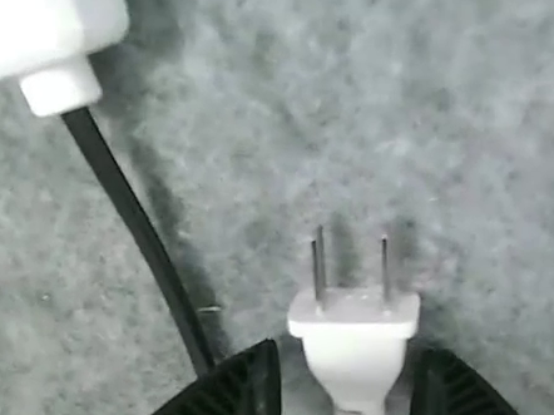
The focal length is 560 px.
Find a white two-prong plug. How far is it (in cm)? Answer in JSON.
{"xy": [354, 331], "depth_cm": 10.5}
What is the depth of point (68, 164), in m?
0.11
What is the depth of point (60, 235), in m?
0.12
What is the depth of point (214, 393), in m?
0.10
